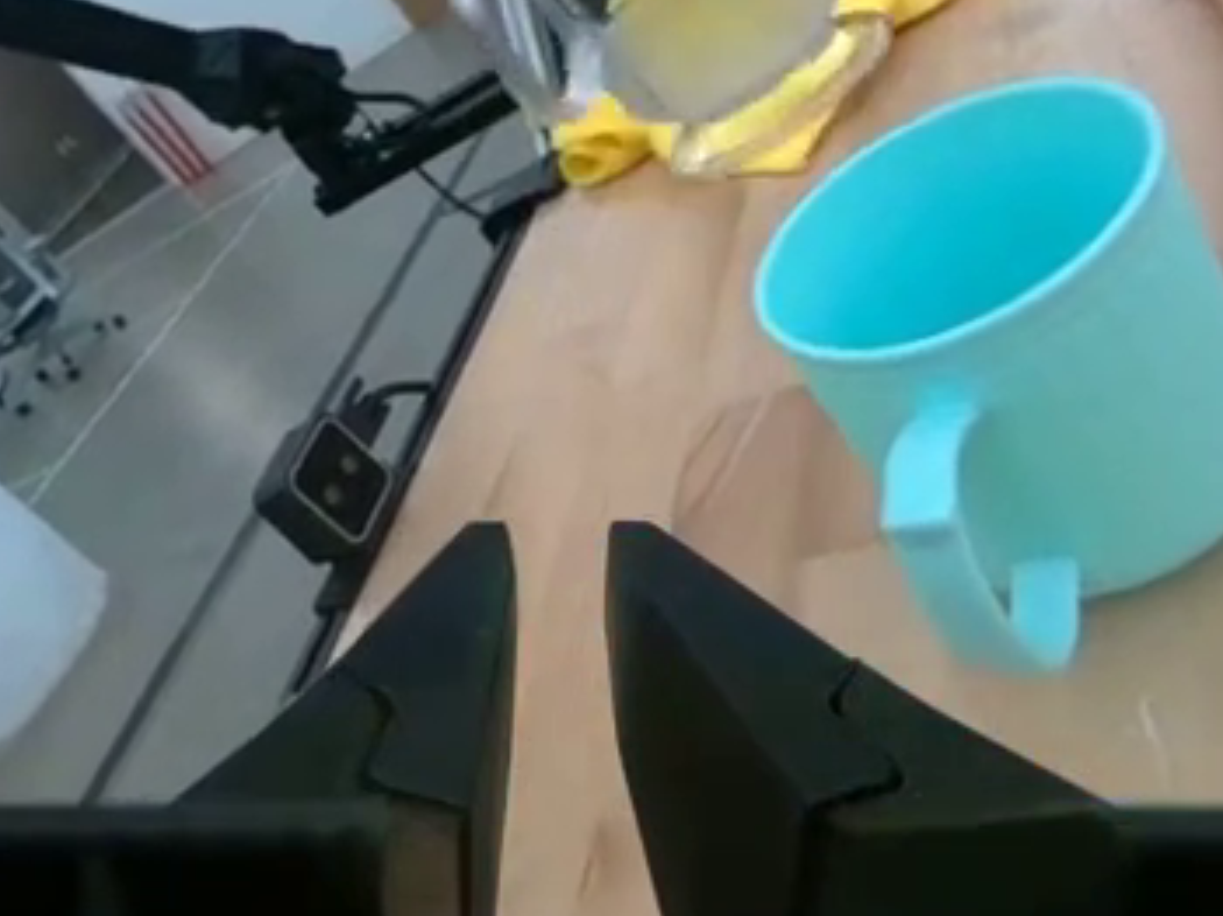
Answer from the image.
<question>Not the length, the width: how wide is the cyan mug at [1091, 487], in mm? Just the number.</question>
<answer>77</answer>
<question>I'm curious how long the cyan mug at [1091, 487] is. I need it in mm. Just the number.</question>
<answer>113</answer>
